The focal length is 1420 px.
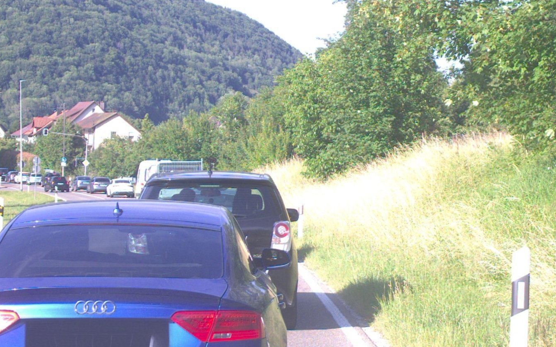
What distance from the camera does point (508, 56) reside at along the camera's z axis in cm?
2649

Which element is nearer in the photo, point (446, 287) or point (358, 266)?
point (446, 287)

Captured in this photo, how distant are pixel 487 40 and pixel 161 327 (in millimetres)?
17490

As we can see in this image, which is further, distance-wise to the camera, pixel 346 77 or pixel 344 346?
pixel 346 77

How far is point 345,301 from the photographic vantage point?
1803 centimetres

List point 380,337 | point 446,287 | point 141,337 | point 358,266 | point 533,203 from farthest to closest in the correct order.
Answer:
1. point 533,203
2. point 358,266
3. point 446,287
4. point 380,337
5. point 141,337

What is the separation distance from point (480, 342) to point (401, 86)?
4596 centimetres

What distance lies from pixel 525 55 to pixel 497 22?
1584 millimetres

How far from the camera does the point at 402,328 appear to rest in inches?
545

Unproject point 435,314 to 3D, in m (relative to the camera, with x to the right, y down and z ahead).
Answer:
(1.60, 1.42, 14.42)

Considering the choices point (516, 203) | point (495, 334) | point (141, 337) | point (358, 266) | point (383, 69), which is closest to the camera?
point (141, 337)

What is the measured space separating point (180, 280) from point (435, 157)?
140 feet

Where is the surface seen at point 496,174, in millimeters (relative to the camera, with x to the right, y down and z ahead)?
(5607, 22, 36474)

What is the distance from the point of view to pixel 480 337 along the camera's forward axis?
11931 mm

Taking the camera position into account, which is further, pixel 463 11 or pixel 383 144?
pixel 383 144

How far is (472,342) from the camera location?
469 inches

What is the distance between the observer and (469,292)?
1608 cm

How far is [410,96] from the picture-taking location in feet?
186

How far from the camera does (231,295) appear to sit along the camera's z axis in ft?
22.2

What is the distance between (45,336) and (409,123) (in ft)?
169

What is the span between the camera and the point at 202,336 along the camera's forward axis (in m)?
6.59

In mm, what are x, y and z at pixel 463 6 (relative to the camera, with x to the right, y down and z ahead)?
(3566, -3185, 27460)

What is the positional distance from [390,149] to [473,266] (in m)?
37.5
